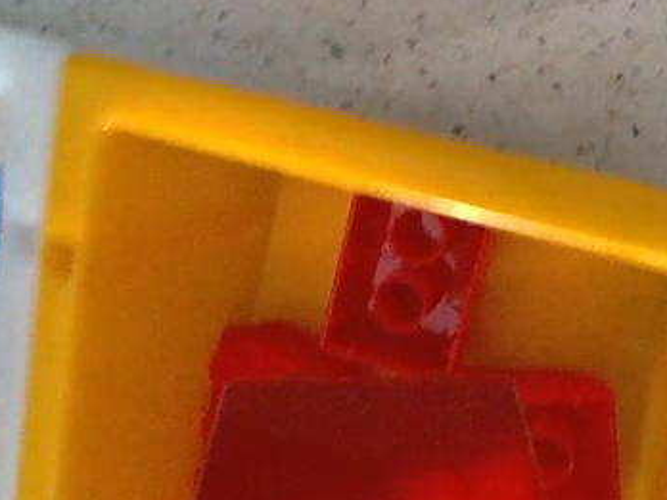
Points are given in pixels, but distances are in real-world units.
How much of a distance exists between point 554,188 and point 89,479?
108 mm

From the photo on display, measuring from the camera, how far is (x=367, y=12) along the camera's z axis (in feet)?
0.611

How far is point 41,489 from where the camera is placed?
143 mm

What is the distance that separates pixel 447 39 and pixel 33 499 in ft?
0.443

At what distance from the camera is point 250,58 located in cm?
19.9

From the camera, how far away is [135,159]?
0.443 feet

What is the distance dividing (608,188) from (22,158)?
0.318 feet

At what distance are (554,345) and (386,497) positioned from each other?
119 mm

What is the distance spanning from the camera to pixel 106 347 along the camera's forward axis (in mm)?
146

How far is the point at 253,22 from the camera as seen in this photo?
0.646ft

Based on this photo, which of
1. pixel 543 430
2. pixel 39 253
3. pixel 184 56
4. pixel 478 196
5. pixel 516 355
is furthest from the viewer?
pixel 184 56

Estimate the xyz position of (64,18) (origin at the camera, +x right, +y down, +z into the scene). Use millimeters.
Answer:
(-76, -66, 217)

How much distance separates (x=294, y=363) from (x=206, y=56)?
8.6cm

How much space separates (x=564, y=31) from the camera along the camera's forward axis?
0.561 ft

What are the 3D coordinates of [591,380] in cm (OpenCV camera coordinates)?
(5.8, 2.9, 16.5)

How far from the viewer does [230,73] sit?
0.202 meters

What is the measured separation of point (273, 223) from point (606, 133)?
8.7cm

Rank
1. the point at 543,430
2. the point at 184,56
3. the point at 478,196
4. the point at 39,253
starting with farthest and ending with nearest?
the point at 184,56 → the point at 543,430 → the point at 39,253 → the point at 478,196

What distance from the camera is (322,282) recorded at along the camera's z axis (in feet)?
0.653

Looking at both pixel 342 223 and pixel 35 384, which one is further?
pixel 342 223

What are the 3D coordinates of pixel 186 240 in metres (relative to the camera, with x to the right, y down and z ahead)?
(-0.031, -0.002, 0.162)

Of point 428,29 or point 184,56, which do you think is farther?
point 184,56
